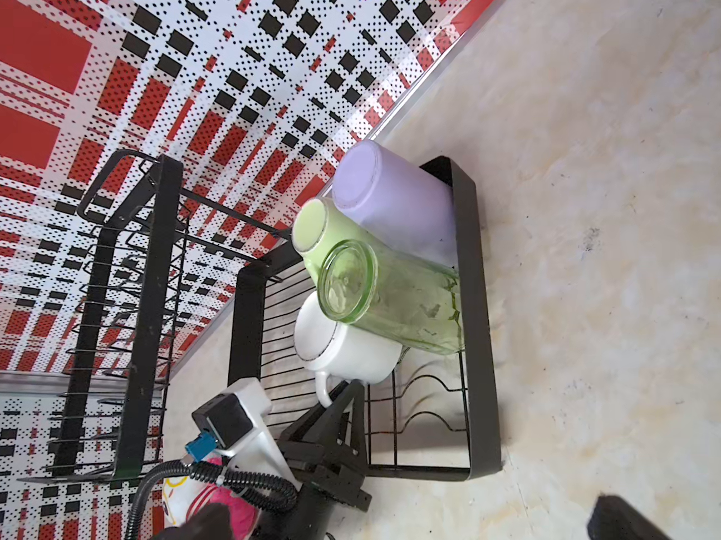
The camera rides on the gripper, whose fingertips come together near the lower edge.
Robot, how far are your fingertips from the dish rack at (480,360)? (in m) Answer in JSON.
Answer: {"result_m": 0.253}
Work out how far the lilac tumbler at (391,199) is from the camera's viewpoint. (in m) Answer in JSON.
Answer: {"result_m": 0.310}
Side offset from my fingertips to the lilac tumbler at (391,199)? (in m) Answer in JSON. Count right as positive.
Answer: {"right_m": -0.017}
